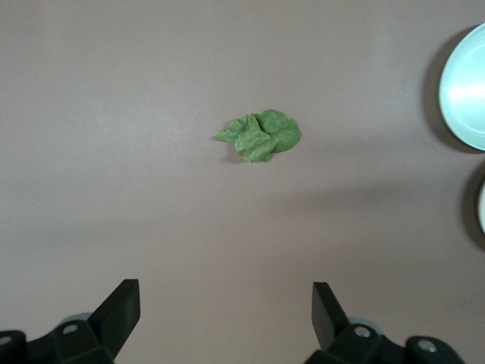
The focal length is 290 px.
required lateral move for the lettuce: Right
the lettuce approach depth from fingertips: 0.299 metres
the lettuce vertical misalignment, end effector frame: 0.112 metres up
